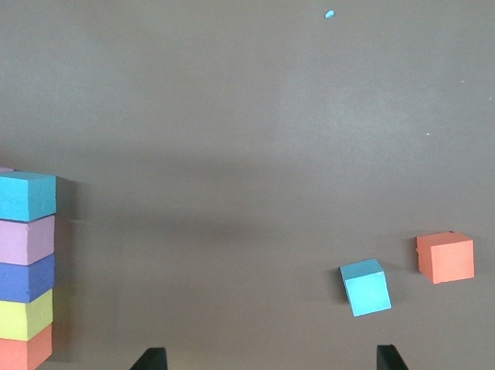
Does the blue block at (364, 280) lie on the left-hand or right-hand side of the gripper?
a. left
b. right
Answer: b
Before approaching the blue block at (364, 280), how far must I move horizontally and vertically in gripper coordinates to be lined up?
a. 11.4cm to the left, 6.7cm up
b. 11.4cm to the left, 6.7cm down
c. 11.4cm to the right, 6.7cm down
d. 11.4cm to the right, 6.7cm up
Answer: c
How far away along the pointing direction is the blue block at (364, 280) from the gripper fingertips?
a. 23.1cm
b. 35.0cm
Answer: b
